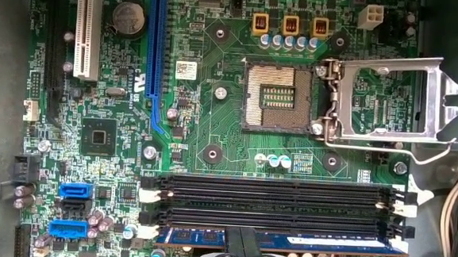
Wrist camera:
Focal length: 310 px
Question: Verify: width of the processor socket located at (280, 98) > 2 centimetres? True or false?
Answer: true

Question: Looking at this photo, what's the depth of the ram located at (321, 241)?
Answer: 17.8 centimetres

